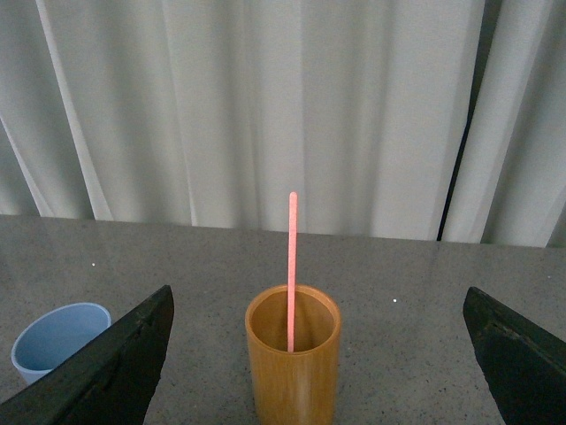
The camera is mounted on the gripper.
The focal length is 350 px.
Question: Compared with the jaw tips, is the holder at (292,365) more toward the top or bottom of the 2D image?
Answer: bottom

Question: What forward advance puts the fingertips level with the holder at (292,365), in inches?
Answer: 3.8

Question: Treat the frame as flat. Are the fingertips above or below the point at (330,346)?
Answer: above

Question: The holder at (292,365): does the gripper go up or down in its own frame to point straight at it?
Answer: down

